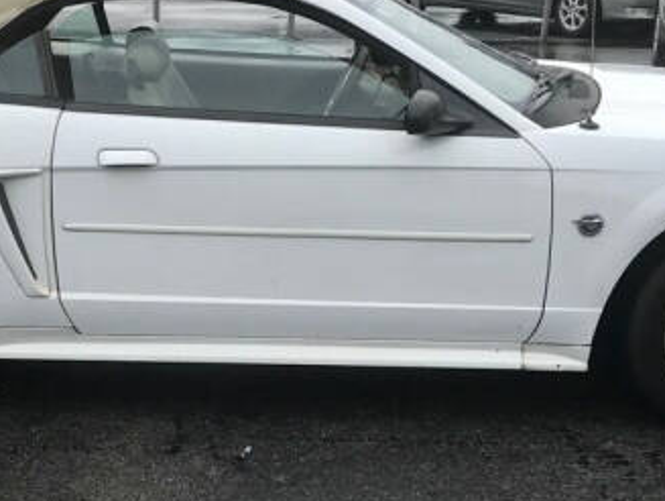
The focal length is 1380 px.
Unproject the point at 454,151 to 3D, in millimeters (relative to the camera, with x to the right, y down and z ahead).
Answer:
(376, -306, 4396)

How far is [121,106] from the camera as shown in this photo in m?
4.43

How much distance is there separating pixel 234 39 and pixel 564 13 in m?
13.1

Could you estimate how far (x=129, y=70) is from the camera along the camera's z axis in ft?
14.9

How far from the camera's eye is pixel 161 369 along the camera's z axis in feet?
17.2

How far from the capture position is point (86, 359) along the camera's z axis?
14.8 ft

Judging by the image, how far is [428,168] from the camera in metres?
4.39

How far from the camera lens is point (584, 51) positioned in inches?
636

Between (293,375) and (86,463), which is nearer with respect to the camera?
(86,463)

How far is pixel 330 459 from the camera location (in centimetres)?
440

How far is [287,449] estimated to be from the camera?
4.47 metres

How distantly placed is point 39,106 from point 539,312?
68.2 inches

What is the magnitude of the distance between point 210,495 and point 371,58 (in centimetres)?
151

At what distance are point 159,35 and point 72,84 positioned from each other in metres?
0.39

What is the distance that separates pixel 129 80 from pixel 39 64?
0.97 ft

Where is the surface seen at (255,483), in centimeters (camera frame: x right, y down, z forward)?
(-24, 71, 419)

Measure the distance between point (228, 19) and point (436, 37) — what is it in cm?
77

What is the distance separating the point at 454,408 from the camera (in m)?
4.89

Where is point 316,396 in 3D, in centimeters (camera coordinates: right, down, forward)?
(-6, 52, 496)
